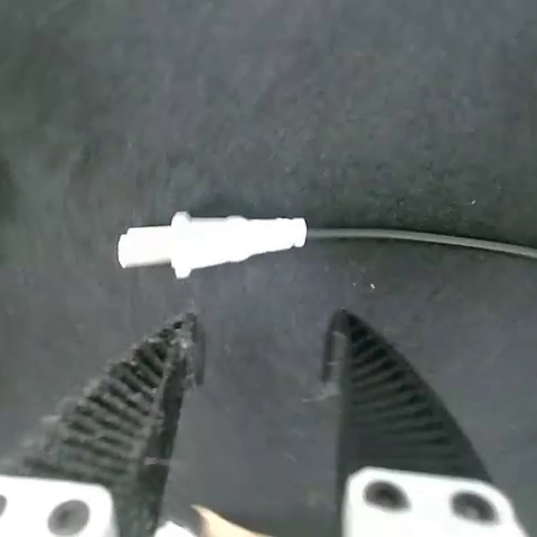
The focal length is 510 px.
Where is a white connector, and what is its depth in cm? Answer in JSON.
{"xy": [195, 243], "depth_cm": 15.7}
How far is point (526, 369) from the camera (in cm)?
18.0
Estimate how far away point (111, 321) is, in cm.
17.5
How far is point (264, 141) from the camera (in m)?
0.145
